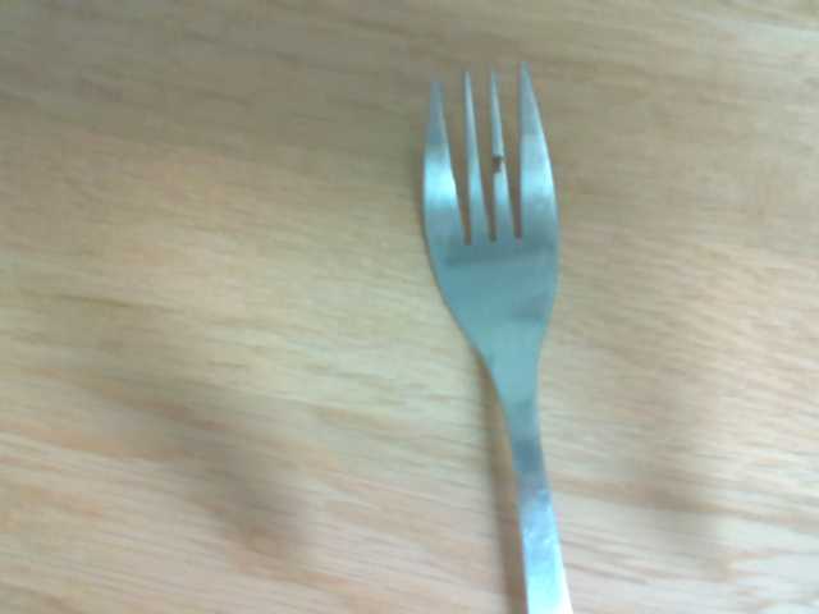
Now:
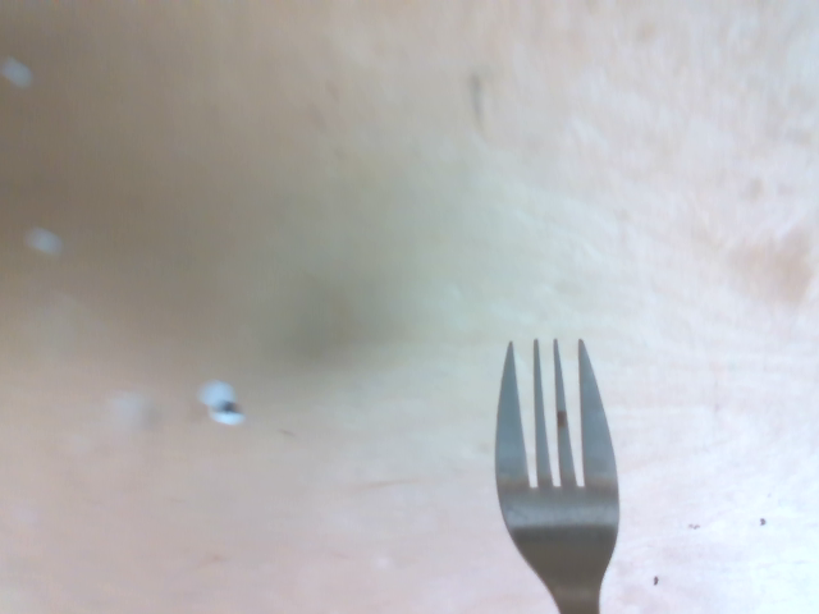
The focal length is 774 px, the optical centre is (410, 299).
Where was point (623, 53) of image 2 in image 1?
out of view
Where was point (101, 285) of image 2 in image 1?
out of view
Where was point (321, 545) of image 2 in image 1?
out of view
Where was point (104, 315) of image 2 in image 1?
out of view
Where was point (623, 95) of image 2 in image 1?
out of view
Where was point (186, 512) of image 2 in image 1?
out of view
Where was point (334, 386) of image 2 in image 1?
out of view
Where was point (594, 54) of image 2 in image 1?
out of view
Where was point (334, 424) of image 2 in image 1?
out of view
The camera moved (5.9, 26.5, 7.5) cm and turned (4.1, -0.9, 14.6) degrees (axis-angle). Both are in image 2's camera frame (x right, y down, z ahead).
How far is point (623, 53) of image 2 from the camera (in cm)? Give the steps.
Same point in image 1: out of view, so can't triangulate
Depth by eye ≈ 27.1 cm
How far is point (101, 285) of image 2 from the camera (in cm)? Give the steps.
Same point in image 1: out of view, so can't triangulate
Depth by eye ≈ 27.2 cm
